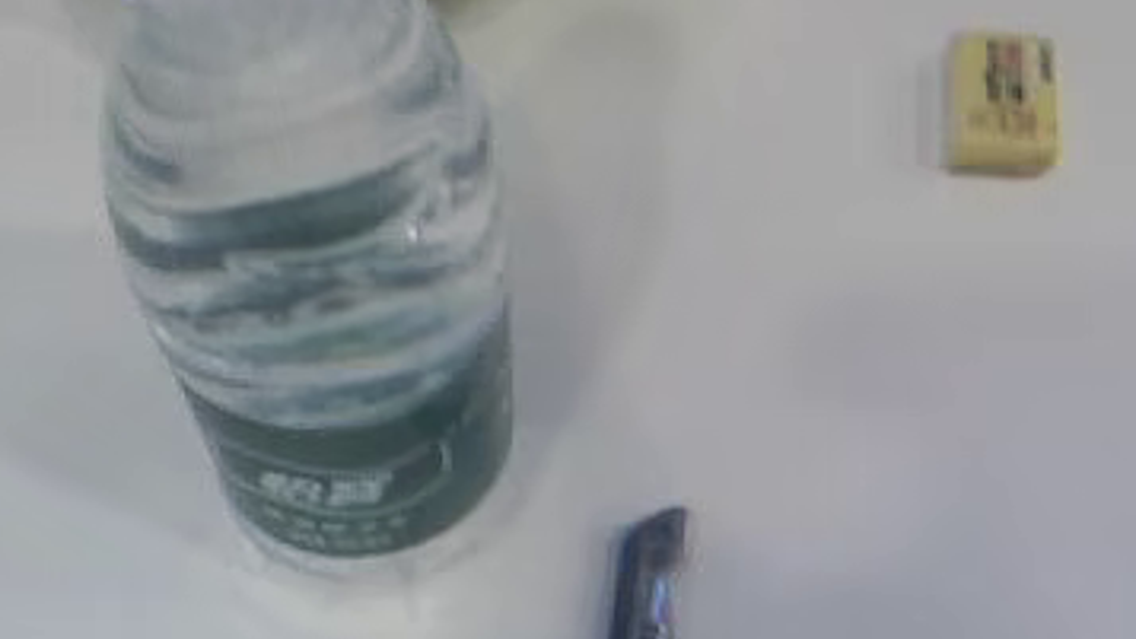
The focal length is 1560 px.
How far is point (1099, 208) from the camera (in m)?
0.346
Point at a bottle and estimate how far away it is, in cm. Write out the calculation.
Location: (300, 163)
Edges: (105, 182), (488, 139)
Span in pixels = sqrt((488 - 105)**2 + (182 - 139)**2) = 385 px
True span ~ 5.5 cm
Depth = focal length * true span / span in pixels = 1560 * 5.5 / 385 = 22.3 cm
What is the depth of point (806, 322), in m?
0.339
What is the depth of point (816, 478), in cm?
32.3
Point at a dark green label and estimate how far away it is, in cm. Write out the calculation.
Location: (345, 491)
Edges: (228, 488), (509, 420)
Span in pixels = sqrt((509 - 228)**2 + (488 - 420)**2) = 289 px
True span ~ 5.3 cm
Depth = focal length * true span / span in pixels = 1560 * 5.3 / 289 = 28.6 cm
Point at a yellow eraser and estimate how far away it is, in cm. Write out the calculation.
Location: (1000, 74)
Edges: (953, 103), (1054, 103)
Span in pixels = 1054 - 953 = 101 px
True span ~ 2.1 cm
Depth = focal length * true span / span in pixels = 1560 * 2.1 / 101 = 32.4 cm
